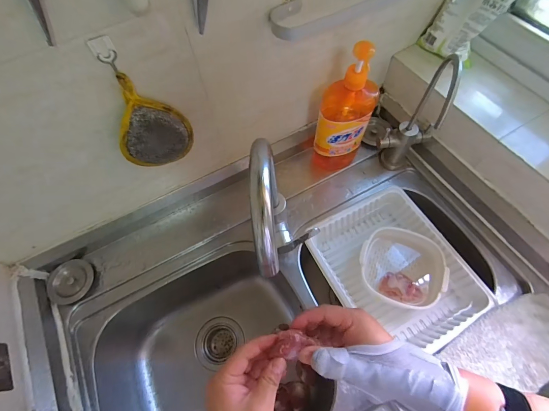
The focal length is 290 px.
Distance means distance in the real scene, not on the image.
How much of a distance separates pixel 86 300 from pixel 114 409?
0.200 meters

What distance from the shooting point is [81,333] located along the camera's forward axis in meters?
0.533

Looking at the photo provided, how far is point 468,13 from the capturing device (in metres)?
0.526

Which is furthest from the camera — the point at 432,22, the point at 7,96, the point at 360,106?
the point at 432,22

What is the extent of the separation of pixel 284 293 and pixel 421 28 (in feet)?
2.096

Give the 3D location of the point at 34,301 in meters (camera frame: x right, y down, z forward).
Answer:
(-0.428, 0.171, 0.514)

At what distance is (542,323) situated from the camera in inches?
19.40

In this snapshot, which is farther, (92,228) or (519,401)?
(92,228)

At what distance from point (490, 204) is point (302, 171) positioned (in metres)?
0.379

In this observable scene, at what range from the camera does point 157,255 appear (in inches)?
24.02

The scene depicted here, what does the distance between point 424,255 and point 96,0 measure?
648mm

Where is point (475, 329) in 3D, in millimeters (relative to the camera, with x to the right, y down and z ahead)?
(343, 212, 494)

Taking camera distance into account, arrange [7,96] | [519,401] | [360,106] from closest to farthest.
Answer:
[519,401]
[7,96]
[360,106]

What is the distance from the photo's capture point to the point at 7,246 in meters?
0.487

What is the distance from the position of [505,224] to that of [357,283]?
30.3cm

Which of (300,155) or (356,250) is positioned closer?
(356,250)

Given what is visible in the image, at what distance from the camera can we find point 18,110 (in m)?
0.342

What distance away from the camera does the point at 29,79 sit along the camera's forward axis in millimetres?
323

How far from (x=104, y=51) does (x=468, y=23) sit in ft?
1.976

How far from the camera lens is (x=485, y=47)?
582 mm

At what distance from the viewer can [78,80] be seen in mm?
346

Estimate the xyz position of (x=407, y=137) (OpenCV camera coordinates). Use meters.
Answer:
(0.267, -0.136, 0.580)
